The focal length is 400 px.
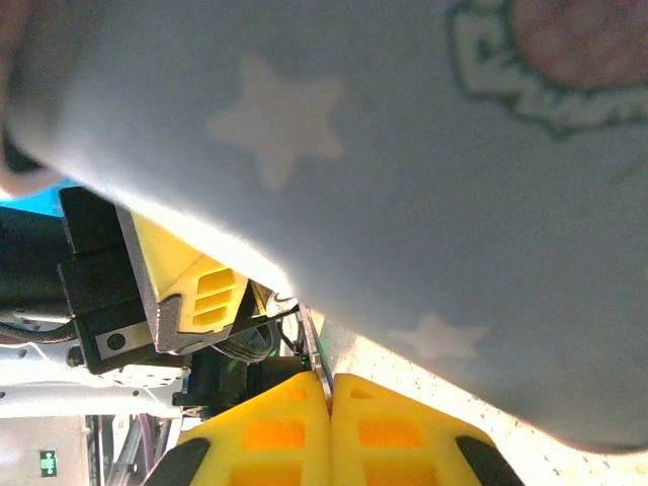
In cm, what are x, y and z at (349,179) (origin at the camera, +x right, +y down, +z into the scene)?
(0.2, -0.6, 3.8)

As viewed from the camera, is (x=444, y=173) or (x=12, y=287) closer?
(x=444, y=173)

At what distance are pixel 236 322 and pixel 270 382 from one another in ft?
1.02

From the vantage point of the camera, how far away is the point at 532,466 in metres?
0.14

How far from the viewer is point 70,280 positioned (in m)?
0.14

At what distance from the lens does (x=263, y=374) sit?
1.447 ft

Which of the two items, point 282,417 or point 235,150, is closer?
point 235,150

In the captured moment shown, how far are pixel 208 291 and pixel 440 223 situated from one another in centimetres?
7.7

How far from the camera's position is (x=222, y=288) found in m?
0.10

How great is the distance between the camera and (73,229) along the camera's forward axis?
0.14 m

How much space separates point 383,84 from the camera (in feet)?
0.11

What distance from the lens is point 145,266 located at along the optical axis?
0.10 m

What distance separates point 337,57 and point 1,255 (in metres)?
0.22

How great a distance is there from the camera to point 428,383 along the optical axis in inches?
8.30

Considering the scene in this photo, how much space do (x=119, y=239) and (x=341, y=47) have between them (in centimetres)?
13.5

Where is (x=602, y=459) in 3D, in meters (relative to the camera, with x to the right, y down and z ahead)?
(0.079, 0.061, 0.112)

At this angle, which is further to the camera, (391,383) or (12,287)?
(391,383)
